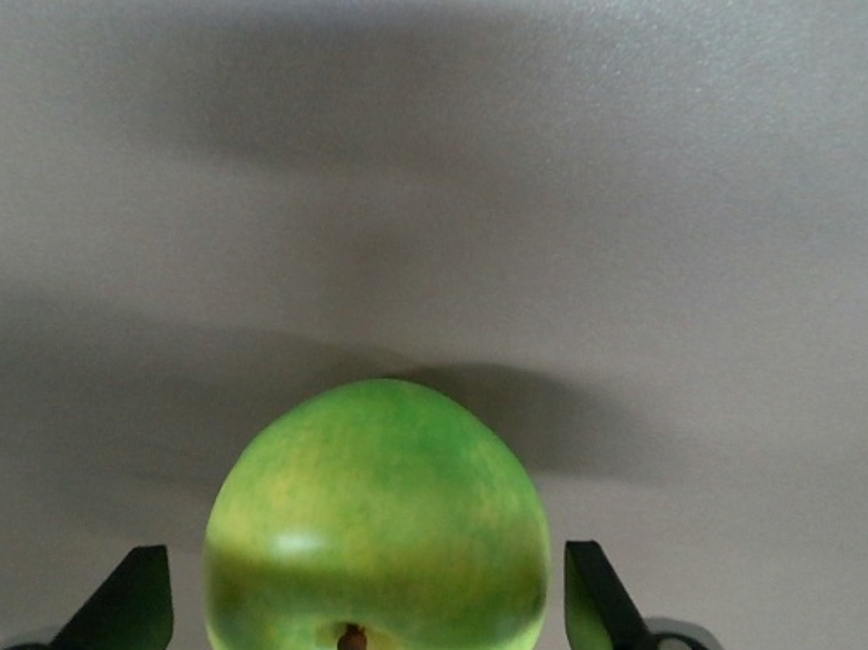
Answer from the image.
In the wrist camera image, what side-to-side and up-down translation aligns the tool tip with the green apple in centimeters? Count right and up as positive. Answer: 0.4, 1.7
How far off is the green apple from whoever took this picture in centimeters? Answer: 13.3
